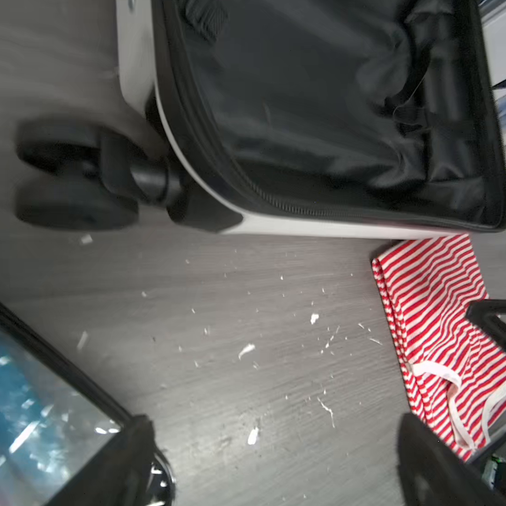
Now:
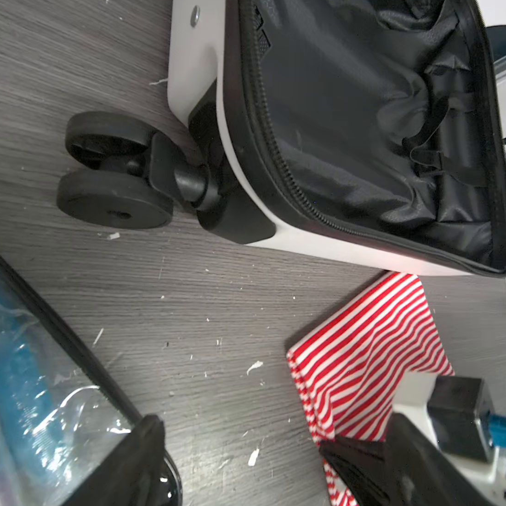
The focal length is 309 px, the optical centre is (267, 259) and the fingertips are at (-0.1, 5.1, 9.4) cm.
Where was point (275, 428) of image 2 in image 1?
[273, 406]
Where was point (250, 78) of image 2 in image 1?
[180, 69]
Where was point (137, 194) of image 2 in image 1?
[93, 198]
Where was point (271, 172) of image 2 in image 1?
[217, 163]
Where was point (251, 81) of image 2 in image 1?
[181, 72]
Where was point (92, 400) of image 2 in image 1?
[79, 404]
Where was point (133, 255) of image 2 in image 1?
[108, 256]
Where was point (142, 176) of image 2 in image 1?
[98, 178]
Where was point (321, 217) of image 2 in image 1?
[275, 203]
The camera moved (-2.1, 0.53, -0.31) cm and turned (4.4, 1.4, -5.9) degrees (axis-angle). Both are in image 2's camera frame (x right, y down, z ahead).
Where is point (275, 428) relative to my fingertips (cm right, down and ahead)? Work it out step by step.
Same point in image 1: (273, 406)
Lens distortion: small
With the camera's turn undone = (273, 406) rotated by (-4.4, -1.4, 5.9) degrees = (249, 436)
Disparity in x = 249 - 275 = -26 px
Pixels from centre = 249 - 267 = -18 px
Depth = (focal length * move right - pixels from centre * move ahead) / disparity = (309 * (-2.1) - (-18) * (-0.31)) / (-26) = (-648.9 - 5.58) / (-26) = -654.48 / (-26) = 25.2 cm
Right of the camera: about 0.6 cm
Down from the camera: about 12.9 cm
From the fingertips = (right, down, depth) - fingertips = (0.6, 12.9, 25.2) - (-0.1, 5.1, 9.4) = (0.7, 7.8, 15.8) cm
Between the fingers? no
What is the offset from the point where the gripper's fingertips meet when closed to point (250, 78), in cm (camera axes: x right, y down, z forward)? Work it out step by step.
Same point in image 1: (180, 69)
Lens distortion: small
With the camera's turn undone = (180, 69) rotated by (-4.4, -1.4, 5.9) degrees = (194, 91)
Disparity in x = 194 - 250 = -56 px
Pixels from centre = 194 - 267 = -73 px
Depth = (focal length * move right - pixels from centre * move ahead) / disparity = (309 * (-2.1) - (-73) * (-0.31)) / (-56) = (-648.9 - 22.63) / (-56) = -671.53 / (-56) = 12.0 cm
Right of the camera: about -0.7 cm
Down from the camera: about -6.6 cm
From the fingertips = (right, down, depth) - fingertips = (-0.7, -6.6, 12.0) - (-0.1, 5.1, 9.4) = (-0.6, -11.7, 2.6) cm
Between the fingers? no
